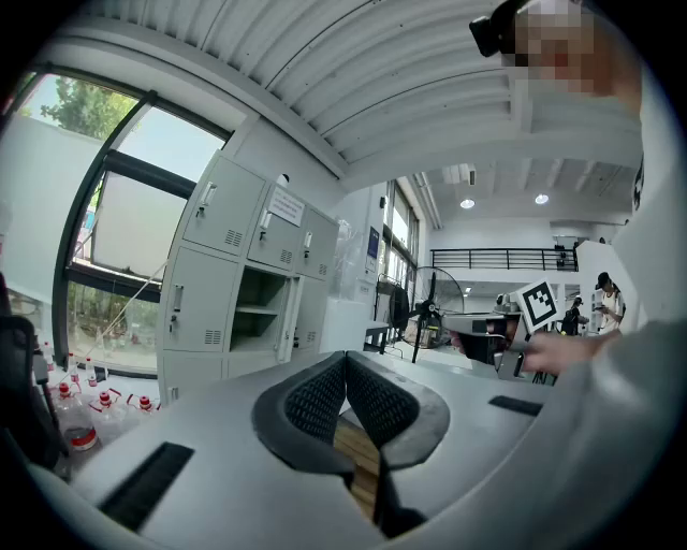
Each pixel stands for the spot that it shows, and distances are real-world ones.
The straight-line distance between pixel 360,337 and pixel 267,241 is 1.1 m.
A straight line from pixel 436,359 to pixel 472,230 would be 4.2 m long.
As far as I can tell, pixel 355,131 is 1.3 m from the camera.
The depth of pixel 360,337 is 1.4 m.
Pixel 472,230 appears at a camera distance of 4.4 m.
